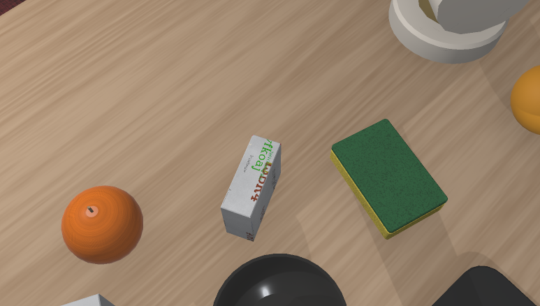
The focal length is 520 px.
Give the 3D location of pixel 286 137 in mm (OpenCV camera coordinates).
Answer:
(19, -17, 587)

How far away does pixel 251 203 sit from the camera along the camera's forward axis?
0.476m

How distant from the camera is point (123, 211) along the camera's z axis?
48.4 cm

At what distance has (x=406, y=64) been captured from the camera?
24.91 inches

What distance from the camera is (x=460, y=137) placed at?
585 millimetres

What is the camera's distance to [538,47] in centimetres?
64.3

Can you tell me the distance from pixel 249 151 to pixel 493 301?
271 millimetres

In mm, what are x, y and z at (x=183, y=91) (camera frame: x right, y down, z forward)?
(-102, -72, 617)

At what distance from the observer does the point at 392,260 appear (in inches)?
20.50

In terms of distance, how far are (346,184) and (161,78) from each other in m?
0.253

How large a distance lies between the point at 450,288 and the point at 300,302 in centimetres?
14.4

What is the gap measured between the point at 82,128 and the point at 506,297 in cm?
47.8

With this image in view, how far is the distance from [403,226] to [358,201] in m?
0.056

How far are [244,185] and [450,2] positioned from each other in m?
0.290

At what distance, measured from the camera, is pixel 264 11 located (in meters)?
0.674

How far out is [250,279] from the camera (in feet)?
1.615

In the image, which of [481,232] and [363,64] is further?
[363,64]

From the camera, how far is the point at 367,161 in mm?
542

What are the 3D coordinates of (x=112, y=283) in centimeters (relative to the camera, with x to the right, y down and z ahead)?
(-15.4, 12.8, 51.3)
